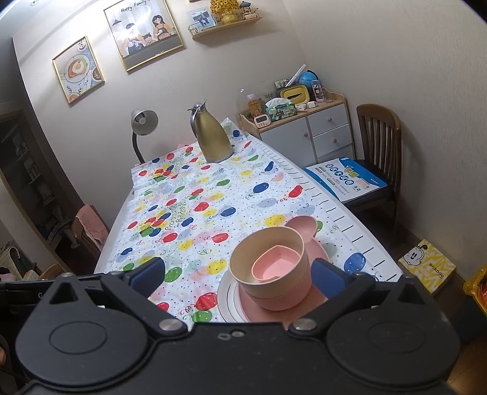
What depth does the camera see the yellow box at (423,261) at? ~818 mm
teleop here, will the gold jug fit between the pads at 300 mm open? Yes
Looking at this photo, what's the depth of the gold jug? ~974 mm
